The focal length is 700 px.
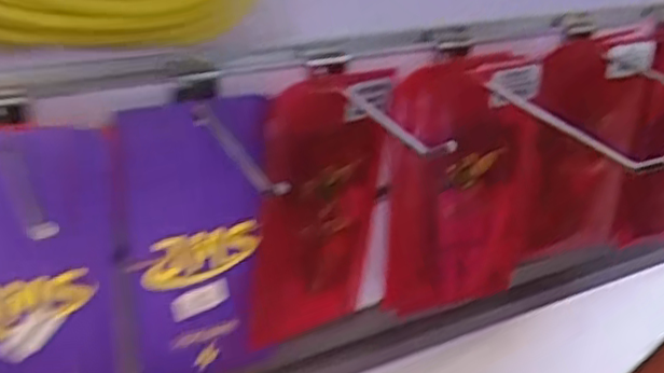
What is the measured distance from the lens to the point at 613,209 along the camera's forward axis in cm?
52.4

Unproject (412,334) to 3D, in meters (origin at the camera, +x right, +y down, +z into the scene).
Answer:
(0.062, 0.114, 0.539)

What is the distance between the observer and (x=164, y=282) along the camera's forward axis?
1.211ft

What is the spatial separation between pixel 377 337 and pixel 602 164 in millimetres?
204

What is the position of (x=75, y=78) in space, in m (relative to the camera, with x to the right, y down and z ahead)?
(-0.110, -0.047, 0.302)

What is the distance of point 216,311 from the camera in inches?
15.42

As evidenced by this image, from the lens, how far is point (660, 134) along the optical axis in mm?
491

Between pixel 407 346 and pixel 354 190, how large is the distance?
193 mm

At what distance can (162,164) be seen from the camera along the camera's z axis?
0.33 m

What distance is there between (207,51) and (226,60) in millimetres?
21

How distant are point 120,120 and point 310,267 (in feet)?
0.47

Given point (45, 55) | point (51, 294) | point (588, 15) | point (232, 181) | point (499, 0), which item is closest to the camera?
point (45, 55)

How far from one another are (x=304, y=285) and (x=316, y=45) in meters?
0.14

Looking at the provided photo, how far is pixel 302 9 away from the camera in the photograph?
13.33 inches

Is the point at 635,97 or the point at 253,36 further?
the point at 635,97

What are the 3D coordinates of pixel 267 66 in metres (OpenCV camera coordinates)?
(-0.033, -0.062, 0.359)

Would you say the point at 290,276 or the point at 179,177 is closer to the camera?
the point at 179,177

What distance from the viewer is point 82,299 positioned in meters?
0.34

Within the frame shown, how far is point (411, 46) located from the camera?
15.73 inches

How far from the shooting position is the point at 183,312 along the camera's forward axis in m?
0.38

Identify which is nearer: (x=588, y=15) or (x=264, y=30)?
(x=264, y=30)

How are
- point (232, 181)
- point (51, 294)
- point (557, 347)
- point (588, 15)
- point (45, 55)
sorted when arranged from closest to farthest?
1. point (45, 55)
2. point (51, 294)
3. point (232, 181)
4. point (588, 15)
5. point (557, 347)

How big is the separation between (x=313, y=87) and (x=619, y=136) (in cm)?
24.5
